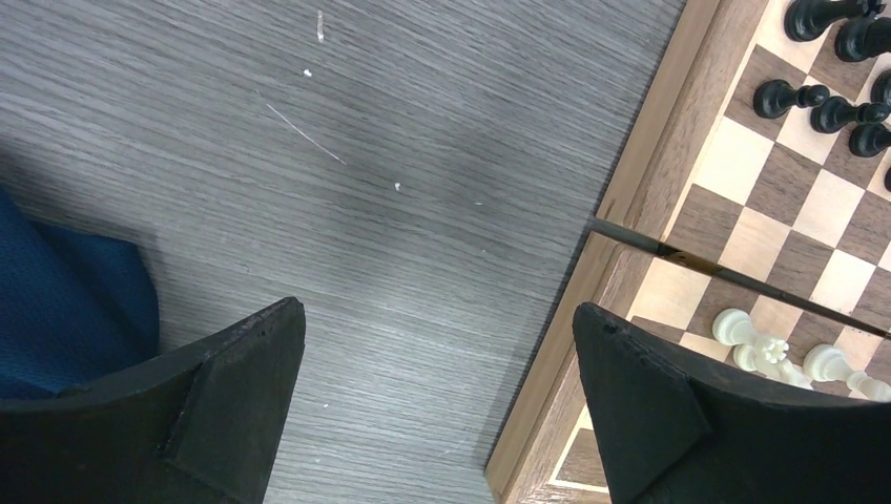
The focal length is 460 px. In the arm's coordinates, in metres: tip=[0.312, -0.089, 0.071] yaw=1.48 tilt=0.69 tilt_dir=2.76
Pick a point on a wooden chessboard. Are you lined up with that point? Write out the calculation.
Wooden chessboard: at (744, 188)
Spot straight below the gripper: (410, 268)
Error right in the image ≈ 0.143 m
Error up in the image ≈ 0.036 m
Image right, in the arm's axes = (cos(yaw), sin(yaw)) = (cos(1.48), sin(1.48)) = (0.091, 0.996)
Image up, in the arm's axes = (-sin(yaw), cos(yaw)) = (-0.996, 0.091)
Move = error right * image right + error up * image up = 0.143 * (0.091, 0.996) + 0.036 * (-0.996, 0.091) = (-0.023, 0.146) m
New position = tip + move = (0.312, -0.089) + (-0.023, 0.146) = (0.289, 0.057) m
Length of the move = sqrt((-0.023)^2 + 0.146^2) = 0.148 m
Lined up (within 0.02 m)? 0.148 >= 0.02, so no
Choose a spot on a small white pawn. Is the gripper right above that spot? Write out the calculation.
Small white pawn: at (827, 368)
Spot straight below the gripper: (410, 268)
Error right in the image ≈ 0.202 m
Error up in the image ≈ -0.052 m
Image right, in the arm's axes = (cos(yaw), sin(yaw)) = (cos(1.48), sin(1.48)) = (0.091, 0.996)
Image up, in the arm's axes = (-sin(yaw), cos(yaw)) = (-0.996, 0.091)
Move = error right * image right + error up * image up = 0.202 * (0.091, 0.996) + (-0.052) * (-0.996, 0.091) = (0.070, 0.196) m
New position = tip + move = (0.312, -0.089) + (0.070, 0.196) = (0.382, 0.107) m
Length of the move = sqrt(0.070^2 + 0.196^2) = 0.208 m
Lined up (within 0.02 m)? 0.208 >= 0.02, so no
